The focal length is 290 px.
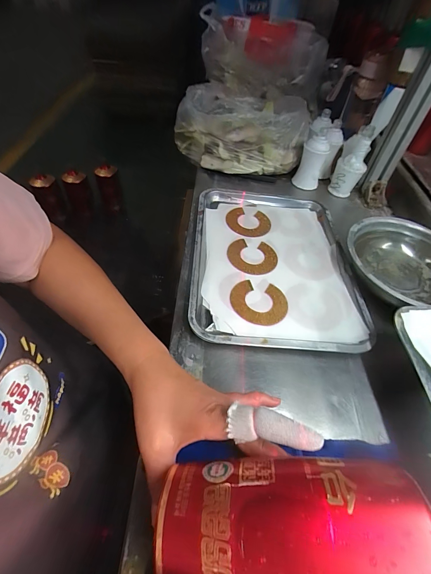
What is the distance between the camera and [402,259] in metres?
0.500

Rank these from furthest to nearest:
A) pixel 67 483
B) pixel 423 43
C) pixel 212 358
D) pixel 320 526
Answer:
1. pixel 423 43
2. pixel 212 358
3. pixel 67 483
4. pixel 320 526

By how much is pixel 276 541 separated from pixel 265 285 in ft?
1.056

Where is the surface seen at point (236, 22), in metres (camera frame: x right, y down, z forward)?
(0.065, -0.831, 0.907)

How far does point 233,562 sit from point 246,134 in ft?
2.207

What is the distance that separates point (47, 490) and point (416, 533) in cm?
25.1

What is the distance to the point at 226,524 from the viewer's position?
0.582 feet

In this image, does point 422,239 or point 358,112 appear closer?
point 422,239

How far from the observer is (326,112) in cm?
66.6

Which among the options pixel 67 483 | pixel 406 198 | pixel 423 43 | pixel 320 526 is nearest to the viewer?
pixel 320 526

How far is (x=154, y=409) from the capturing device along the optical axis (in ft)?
0.793

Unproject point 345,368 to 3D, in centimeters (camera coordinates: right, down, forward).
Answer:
(17.0, 10.7, 37.8)

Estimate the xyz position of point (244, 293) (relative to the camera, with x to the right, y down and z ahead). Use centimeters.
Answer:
(4.4, 1.0, 43.3)

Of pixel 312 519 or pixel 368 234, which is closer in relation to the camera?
pixel 312 519

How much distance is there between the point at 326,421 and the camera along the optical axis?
336 mm

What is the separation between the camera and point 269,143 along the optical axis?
62.1 cm

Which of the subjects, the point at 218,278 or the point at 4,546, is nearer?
the point at 4,546

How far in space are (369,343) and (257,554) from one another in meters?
0.291

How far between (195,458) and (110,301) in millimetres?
179

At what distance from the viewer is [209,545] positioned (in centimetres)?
17.3

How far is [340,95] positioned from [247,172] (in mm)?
299

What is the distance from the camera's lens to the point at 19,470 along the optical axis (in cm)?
22.5

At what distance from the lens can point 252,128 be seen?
610 millimetres
